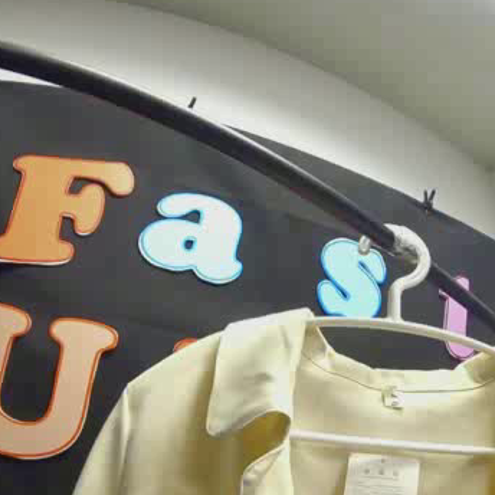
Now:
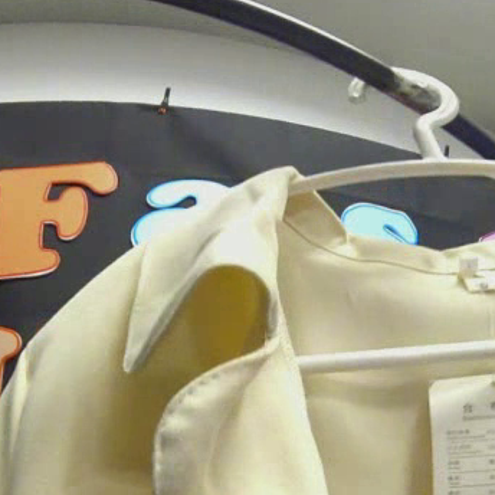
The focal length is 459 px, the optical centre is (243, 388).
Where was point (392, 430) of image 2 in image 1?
[328, 471]
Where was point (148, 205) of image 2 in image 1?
[158, 213]
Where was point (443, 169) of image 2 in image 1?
[395, 327]
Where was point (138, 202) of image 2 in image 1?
[150, 208]
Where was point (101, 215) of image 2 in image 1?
[115, 215]
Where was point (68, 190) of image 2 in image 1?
[88, 186]
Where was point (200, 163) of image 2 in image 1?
[210, 178]
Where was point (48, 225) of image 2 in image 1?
[66, 217]
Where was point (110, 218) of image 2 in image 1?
[122, 220]
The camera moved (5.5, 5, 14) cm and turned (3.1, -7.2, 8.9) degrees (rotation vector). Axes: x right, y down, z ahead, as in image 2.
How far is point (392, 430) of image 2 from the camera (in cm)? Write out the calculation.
Same point in image 1: (328, 471)
Lens distortion: too large to triangulate
Depth by eye ≈ 14.9 cm
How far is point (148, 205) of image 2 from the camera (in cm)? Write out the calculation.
Same point in image 1: (158, 213)
Lens distortion: too large to triangulate
Depth by eye ≈ 82.0 cm
